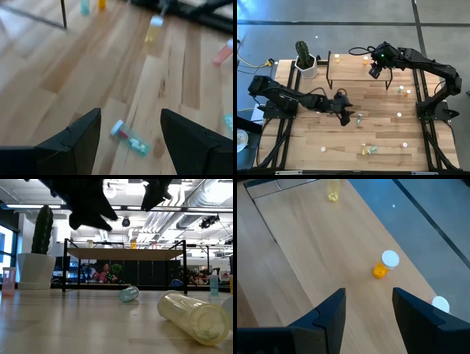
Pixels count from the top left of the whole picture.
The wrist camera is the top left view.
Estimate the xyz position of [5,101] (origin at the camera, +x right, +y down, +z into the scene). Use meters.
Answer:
(-0.184, 0.023, 0.261)

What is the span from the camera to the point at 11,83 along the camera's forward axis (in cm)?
28.0

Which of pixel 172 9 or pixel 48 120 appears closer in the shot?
pixel 48 120

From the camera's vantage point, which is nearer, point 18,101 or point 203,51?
point 18,101

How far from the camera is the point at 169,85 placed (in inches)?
12.97

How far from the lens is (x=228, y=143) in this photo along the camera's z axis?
0.200ft

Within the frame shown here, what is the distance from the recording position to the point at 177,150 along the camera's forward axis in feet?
0.268

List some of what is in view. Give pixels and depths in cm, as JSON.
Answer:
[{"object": "green bottle", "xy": [130, 138], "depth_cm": 25.2}]

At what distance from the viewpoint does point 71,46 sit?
35.0 centimetres

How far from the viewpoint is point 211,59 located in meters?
0.394

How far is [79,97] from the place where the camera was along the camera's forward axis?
0.285m

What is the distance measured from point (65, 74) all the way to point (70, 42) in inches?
3.53

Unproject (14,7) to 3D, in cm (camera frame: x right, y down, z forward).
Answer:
(-25.2, -19.8, 39.3)

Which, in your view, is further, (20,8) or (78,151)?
(20,8)

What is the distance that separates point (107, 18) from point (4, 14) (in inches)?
9.60

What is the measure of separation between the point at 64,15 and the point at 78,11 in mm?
84

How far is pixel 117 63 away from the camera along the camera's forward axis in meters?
0.340

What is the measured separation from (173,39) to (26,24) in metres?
0.364
